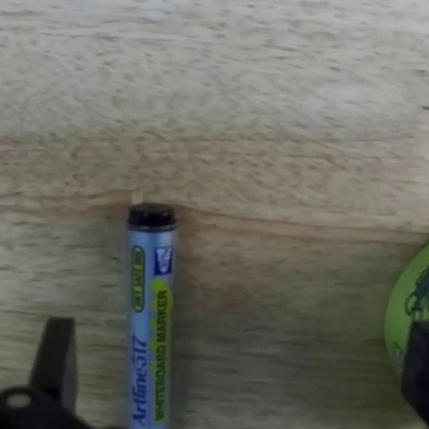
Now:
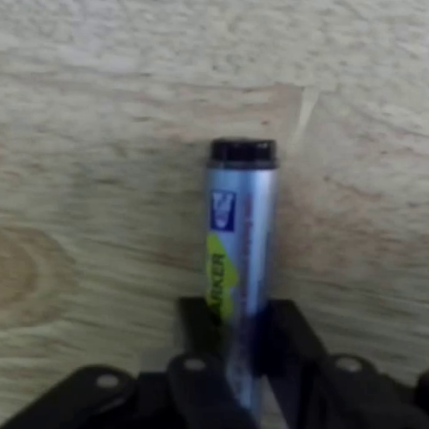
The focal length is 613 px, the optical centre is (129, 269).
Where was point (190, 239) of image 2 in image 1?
[66, 302]
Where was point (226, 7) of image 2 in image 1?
[67, 142]
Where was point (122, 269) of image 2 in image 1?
[22, 328]
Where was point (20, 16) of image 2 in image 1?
out of view
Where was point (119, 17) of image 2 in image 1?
out of view
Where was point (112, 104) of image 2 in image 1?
out of view
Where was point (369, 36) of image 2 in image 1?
[172, 152]
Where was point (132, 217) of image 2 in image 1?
[24, 291]
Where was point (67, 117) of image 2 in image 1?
out of view
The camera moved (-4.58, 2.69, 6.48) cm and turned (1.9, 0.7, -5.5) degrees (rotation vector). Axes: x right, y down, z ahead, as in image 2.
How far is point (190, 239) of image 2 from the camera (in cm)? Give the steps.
In image 1: (66, 302)
Lens distortion: small
With the camera's turn undone = (66, 302) rotated by (-1.9, -0.7, 5.5) degrees = (54, 316)
Disparity in x = 54 - 190 = -136 px
Pixels from centre = 54 - 129 = -75 px
Depth = (focal length * move right - pixels from centre * move ahead) / disparity = (613 * (-4.58) - (-75) * 6.48) / (-136) = (-2807.54 - (-486)) / (-136) = -2321.54 / (-136) = 17.1 cm
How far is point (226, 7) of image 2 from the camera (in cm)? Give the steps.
In image 1: (67, 142)
Lens distortion: small
With the camera's turn undone = (67, 142) rotated by (-1.9, -0.7, 5.5) degrees = (71, 157)
Disparity in x = 71 - 226 = -155 px
Pixels from centre = 71 - 129 = -58 px
Depth = (focal length * move right - pixels from centre * move ahead) / disparity = (613 * (-4.58) - (-58) * 6.48) / (-155) = (-2807.54 - (-375.84)) / (-155) = -2431.7 / (-155) = 15.7 cm
